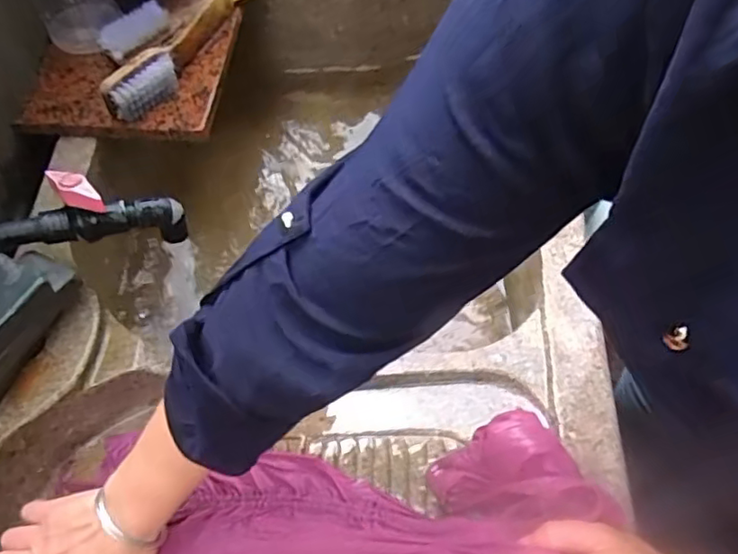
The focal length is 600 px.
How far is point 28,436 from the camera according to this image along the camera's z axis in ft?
1.55

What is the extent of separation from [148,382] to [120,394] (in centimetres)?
2.7

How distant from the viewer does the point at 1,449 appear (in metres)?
0.46

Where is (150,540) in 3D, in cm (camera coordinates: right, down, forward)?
(-16.3, 19.7, 41.5)

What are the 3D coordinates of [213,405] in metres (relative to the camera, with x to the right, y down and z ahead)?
(-0.088, 0.074, 0.327)

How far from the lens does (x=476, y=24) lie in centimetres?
22.1

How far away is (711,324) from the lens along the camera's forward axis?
225 millimetres

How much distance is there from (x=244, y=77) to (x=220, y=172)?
17.5cm

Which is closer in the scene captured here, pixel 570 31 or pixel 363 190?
pixel 570 31

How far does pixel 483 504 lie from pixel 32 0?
2.204 ft

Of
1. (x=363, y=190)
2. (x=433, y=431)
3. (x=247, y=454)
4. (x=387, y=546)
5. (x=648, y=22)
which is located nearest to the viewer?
(x=648, y=22)

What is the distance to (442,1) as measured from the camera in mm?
865

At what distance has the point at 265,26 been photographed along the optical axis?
0.91 metres

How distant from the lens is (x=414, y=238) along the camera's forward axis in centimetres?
25.9

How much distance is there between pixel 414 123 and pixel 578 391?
1.038ft

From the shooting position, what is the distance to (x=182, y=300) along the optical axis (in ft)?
2.08

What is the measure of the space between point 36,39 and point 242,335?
54.4 cm

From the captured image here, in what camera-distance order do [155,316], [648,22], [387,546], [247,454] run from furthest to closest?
[155,316], [387,546], [247,454], [648,22]

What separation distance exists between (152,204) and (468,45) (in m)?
0.38

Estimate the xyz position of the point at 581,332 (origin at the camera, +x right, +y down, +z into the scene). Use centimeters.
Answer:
(17.9, 5.1, 51.6)

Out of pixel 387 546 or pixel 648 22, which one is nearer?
pixel 648 22

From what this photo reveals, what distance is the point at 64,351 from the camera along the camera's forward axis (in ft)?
1.65

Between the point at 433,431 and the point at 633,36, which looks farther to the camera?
the point at 433,431
